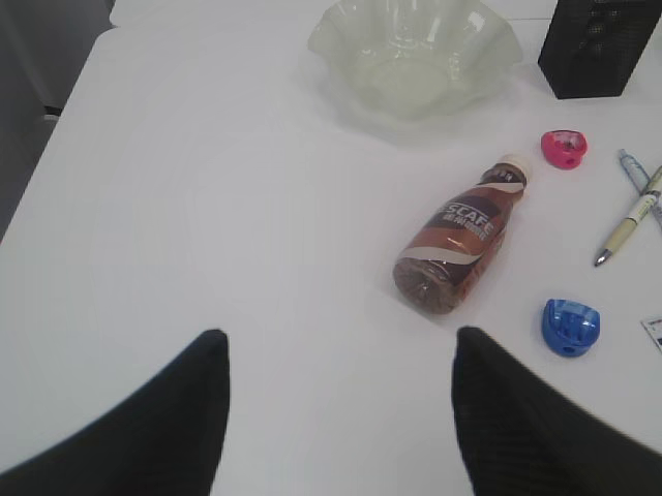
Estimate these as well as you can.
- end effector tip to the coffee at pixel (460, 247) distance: 0.26 meters
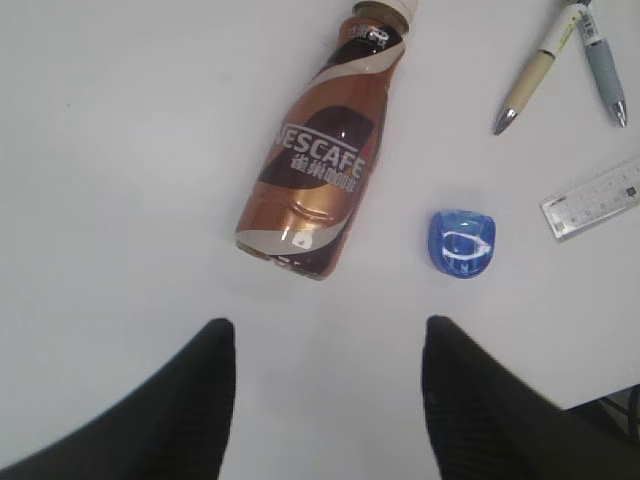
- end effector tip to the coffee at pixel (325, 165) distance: 0.14 meters
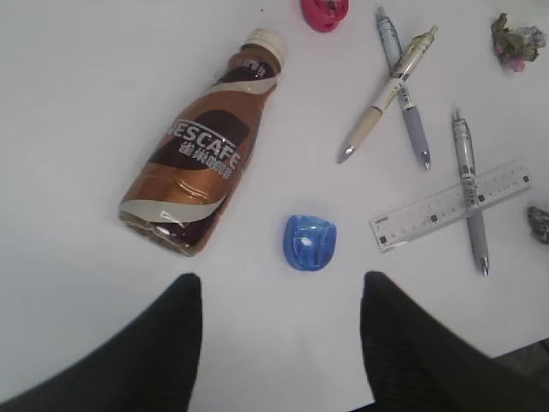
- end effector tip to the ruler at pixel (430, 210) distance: 0.27 meters
